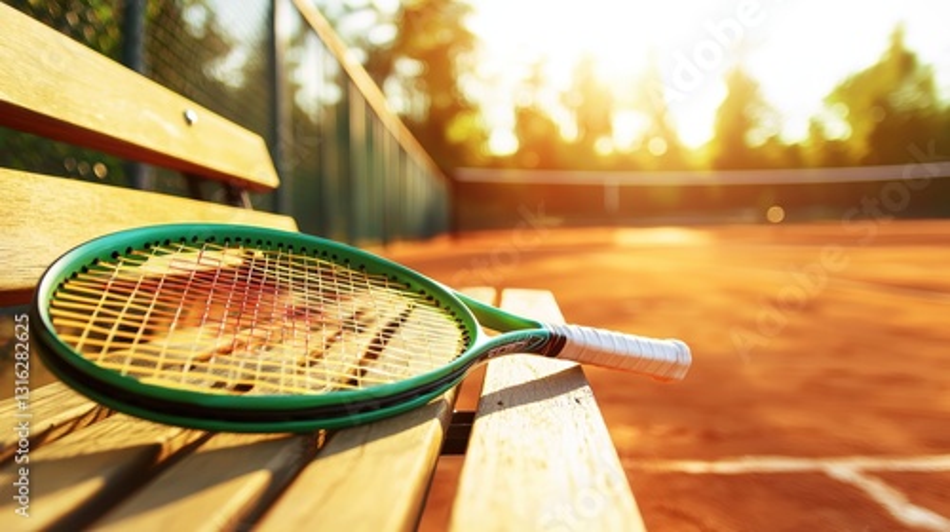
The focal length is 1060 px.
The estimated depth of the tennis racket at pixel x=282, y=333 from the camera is 104.1 cm.
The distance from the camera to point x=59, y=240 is 98.3 cm.
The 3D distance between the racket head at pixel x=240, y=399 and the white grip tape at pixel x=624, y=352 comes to 45.0 cm.
